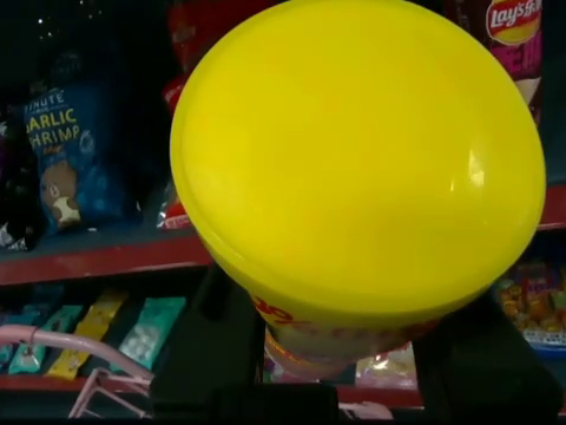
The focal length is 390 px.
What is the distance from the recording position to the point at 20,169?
670mm

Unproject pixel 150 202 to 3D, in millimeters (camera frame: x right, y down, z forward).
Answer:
(-204, -15, 602)

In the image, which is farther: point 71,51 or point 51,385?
point 51,385

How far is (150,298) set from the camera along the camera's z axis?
1.001m

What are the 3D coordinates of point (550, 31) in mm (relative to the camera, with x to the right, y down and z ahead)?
(364, -247, 498)

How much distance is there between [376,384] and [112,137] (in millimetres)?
603

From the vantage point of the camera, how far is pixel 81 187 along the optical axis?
56.9 cm

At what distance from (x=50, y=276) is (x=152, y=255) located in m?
0.216

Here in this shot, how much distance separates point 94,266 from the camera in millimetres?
563

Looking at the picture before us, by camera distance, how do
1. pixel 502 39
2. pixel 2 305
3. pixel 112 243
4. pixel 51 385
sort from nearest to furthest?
1. pixel 502 39
2. pixel 112 243
3. pixel 51 385
4. pixel 2 305

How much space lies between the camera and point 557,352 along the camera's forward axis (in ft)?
1.859

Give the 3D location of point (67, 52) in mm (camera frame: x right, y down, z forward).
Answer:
(-360, -269, 660)

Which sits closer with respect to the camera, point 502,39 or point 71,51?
point 502,39

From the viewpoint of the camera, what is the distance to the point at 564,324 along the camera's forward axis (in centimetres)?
58.4

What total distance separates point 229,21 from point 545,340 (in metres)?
0.698

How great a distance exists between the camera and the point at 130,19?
64.3 centimetres

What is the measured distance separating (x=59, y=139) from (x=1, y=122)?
14.9 centimetres

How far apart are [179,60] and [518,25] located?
50.9 cm

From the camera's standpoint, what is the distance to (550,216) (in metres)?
0.326

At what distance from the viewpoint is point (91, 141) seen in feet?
1.905

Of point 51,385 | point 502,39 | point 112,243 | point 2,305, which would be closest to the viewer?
point 502,39

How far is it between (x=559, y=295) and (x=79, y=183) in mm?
793

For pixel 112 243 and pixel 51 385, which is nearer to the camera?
pixel 112 243
